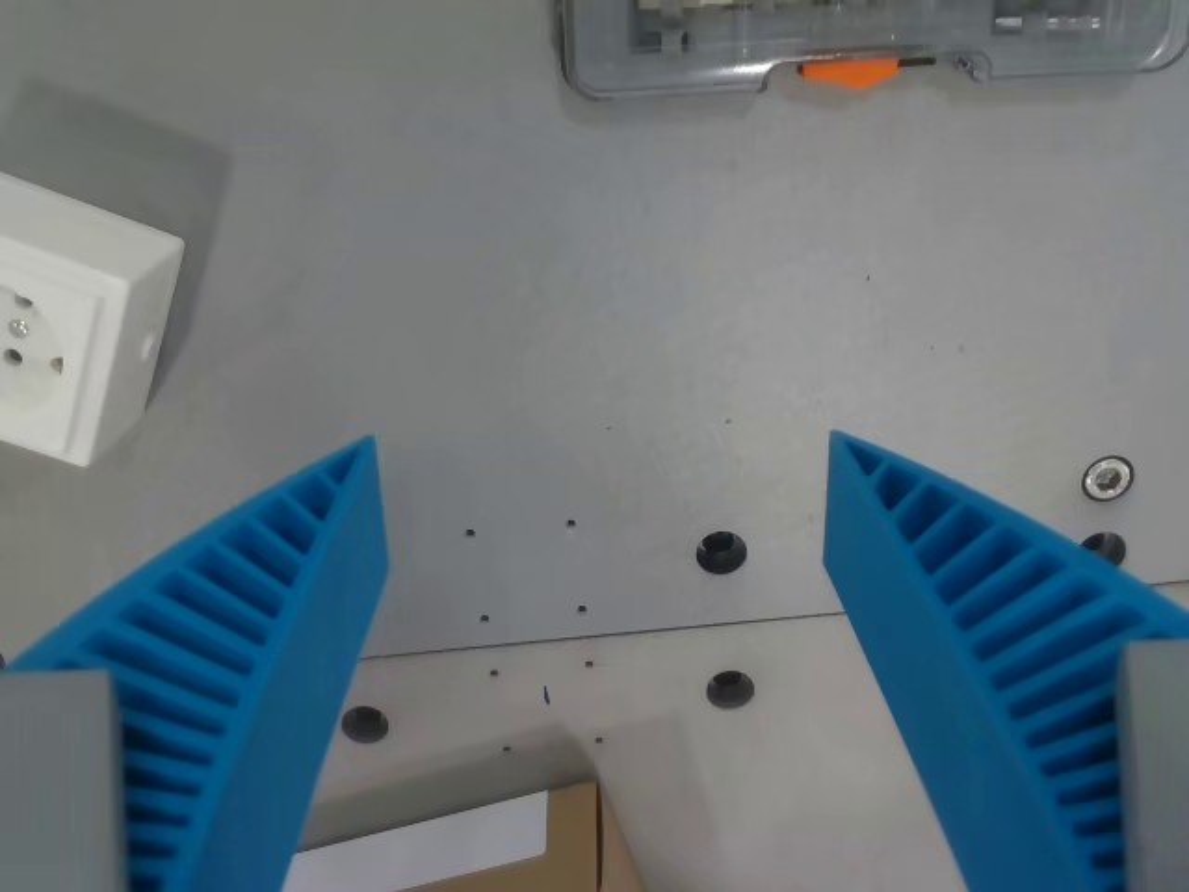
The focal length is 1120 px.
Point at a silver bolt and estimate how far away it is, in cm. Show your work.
Pixel: (1108, 478)
Opposite edges: (1082, 478), (1132, 478)
Size in pixels = 1132 - 1082 = 50 px
Physical size ≈ 1.7 cm
Depth = focal length · physical size / size in pixels = 1120 · 1.7 / 50 = 38.1 cm
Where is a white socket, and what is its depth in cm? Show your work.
Pixel: (71, 316)
Opposite edges: (35, 448), (93, 208)
Size in pixels = √((93 - 35)² + (448 - 208)²) = 247 px
Physical size ≈ 7.4 cm
Depth = focal length · physical size / size in pixels = 1120 · 7.4 / 247 = 33.6 cm
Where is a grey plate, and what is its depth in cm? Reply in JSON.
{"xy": [614, 298], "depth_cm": 36.0}
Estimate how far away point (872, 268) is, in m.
0.357
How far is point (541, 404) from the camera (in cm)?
37.5
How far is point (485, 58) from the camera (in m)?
0.328
